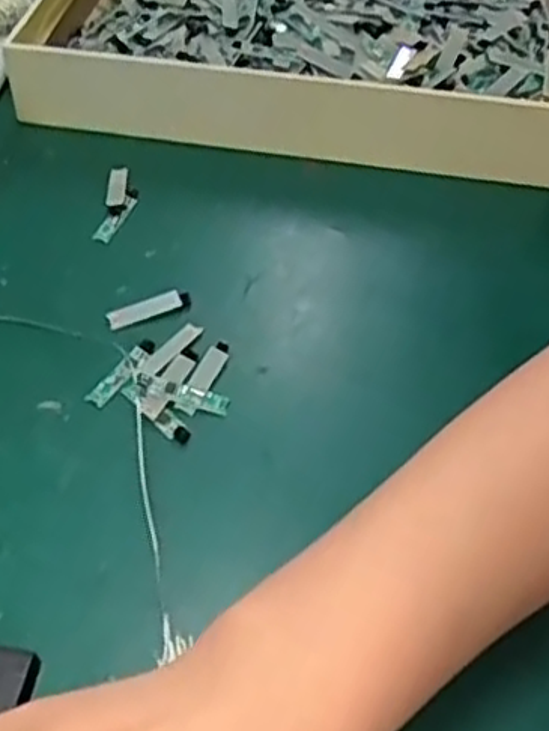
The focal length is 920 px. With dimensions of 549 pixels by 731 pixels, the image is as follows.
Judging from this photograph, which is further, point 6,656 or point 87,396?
point 87,396

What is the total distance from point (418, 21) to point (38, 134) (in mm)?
211

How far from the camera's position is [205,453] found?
356 millimetres

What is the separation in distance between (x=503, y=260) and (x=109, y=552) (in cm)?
22.0

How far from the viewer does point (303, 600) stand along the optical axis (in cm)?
25.2

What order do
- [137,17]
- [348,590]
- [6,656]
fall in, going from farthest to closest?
[137,17] > [6,656] > [348,590]

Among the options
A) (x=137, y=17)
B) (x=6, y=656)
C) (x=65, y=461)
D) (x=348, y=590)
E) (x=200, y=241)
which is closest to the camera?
(x=348, y=590)

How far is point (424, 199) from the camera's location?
0.448 meters

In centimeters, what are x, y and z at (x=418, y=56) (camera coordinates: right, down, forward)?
(7.3, -15.7, 46.3)

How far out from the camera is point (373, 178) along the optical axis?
45.4 centimetres

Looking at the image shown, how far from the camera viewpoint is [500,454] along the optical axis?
10.89 inches

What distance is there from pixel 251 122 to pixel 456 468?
246 millimetres

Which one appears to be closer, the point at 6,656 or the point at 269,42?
the point at 6,656

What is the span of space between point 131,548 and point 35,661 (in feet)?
0.166

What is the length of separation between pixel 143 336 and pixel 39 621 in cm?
12.4

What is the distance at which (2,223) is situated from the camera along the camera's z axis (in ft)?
1.404

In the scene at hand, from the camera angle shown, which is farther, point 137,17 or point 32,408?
point 137,17

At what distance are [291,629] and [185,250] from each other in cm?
21.5

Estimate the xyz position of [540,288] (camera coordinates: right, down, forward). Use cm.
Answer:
(11.7, -3.4, 40.8)

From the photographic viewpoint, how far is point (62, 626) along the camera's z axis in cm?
30.6

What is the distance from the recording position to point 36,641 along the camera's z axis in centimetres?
30.3

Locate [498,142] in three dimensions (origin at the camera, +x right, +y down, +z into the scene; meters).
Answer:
(0.104, -0.104, 0.429)

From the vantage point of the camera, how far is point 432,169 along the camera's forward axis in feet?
1.476
